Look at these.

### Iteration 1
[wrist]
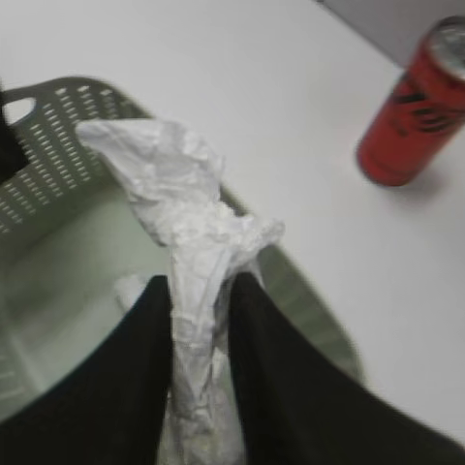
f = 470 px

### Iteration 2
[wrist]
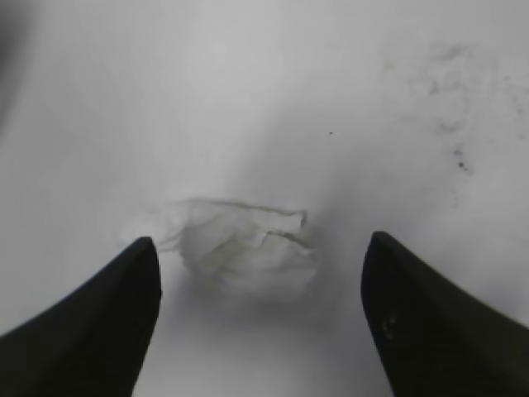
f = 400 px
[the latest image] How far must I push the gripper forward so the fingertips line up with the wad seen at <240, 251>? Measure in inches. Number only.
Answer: 1.1
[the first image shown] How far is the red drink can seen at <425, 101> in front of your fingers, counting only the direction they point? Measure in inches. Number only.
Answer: 8.6
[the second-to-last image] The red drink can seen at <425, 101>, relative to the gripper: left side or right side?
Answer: right
